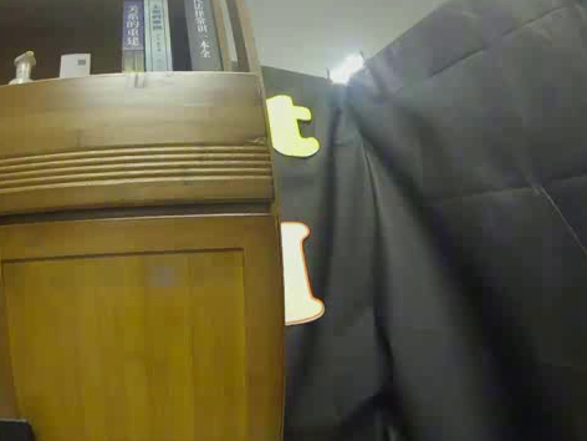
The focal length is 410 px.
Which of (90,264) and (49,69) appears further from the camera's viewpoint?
(49,69)

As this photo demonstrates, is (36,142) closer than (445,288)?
Yes

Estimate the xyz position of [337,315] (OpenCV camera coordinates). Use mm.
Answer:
(135, 299, 1118)

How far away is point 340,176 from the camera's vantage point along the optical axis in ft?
4.139

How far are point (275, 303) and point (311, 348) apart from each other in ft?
2.636

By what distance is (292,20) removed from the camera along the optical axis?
4.439ft

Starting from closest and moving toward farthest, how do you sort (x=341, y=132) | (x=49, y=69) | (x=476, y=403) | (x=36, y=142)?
(x=36, y=142)
(x=49, y=69)
(x=476, y=403)
(x=341, y=132)

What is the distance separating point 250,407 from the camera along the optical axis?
1.035ft

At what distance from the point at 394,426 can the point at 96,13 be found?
1.359 meters

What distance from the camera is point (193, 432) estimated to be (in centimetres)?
29.6

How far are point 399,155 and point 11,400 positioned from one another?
111.7 cm

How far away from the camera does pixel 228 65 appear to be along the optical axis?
19.03 inches

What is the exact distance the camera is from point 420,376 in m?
0.968

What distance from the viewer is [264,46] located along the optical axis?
134.3cm

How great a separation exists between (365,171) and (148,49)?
2.958 ft

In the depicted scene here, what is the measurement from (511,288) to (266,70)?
1054mm

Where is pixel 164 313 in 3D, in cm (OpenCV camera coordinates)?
(-10.3, 8.5, 30.3)

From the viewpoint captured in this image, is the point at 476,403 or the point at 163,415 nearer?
the point at 163,415

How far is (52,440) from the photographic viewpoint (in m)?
0.250

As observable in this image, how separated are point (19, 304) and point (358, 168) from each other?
44.72 inches

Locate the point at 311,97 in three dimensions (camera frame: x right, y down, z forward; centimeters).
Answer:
(8.7, -48.7, 136.4)

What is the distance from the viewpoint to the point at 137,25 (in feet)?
1.583

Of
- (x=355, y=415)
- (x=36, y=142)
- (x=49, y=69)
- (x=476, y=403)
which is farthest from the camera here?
(x=355, y=415)
